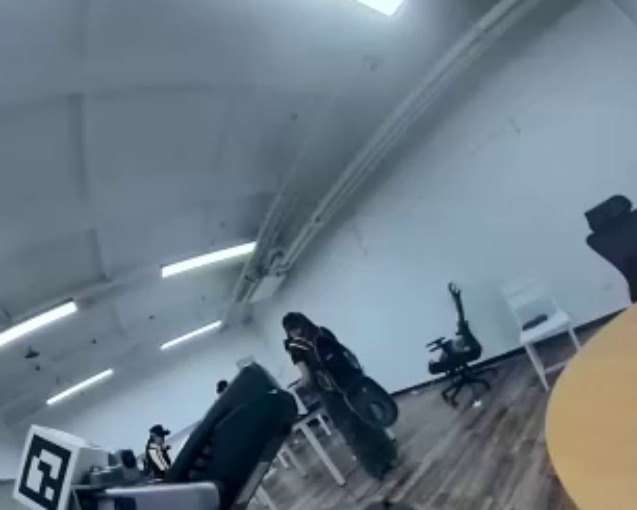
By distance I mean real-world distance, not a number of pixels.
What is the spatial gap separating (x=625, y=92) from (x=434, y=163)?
198.2 cm

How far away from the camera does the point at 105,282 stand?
14.329 feet

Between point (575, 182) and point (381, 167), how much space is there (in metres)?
2.248

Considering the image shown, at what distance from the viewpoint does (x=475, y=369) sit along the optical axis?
307.3cm

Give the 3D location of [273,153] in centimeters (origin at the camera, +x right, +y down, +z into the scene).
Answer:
(-60.4, -135.0, 434.8)

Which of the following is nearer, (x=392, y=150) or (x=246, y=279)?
(x=392, y=150)

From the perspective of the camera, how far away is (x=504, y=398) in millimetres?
2042

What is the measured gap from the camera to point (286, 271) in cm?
553.0

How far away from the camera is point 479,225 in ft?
9.941

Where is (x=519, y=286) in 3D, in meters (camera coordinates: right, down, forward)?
(1.632, 0.184, 2.247)

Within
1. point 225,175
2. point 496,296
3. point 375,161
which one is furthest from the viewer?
point 225,175

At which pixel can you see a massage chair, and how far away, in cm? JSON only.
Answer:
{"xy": [225, 423], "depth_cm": 22.4}

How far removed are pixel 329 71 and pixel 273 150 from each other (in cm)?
122.6

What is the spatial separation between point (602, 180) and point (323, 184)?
3.369 metres

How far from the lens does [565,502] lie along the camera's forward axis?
745mm

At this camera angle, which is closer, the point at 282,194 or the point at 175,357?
the point at 282,194

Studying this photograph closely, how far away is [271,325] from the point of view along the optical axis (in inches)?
243.80

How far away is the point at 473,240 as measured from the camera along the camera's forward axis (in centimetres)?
310.4
